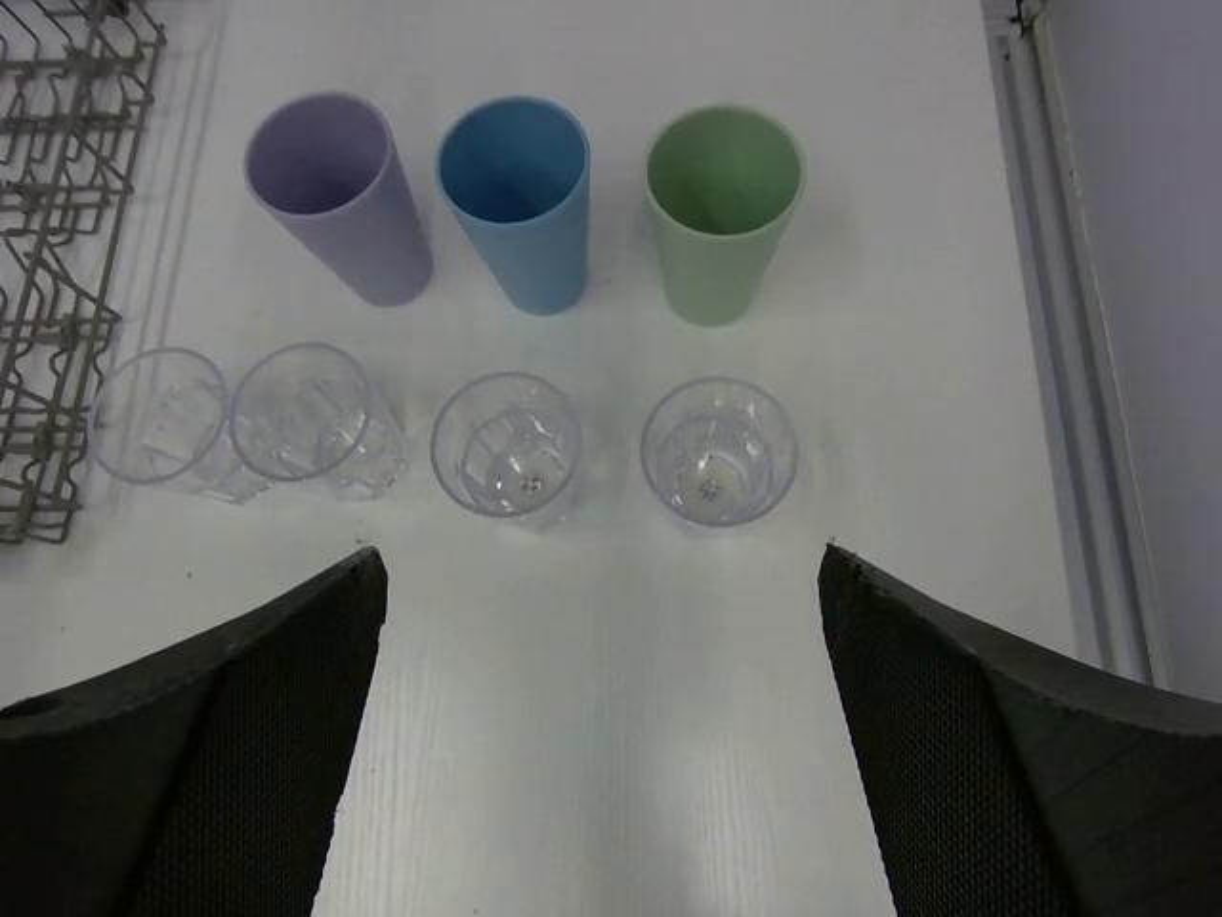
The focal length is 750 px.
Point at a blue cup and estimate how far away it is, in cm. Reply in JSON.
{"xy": [516, 153], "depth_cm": 45.3}
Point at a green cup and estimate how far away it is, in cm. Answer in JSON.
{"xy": [728, 170], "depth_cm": 44.5}
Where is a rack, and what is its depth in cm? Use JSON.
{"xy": [79, 58], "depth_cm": 61.5}
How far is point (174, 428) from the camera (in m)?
0.477
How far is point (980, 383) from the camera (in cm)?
48.9
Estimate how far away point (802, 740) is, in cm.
43.4
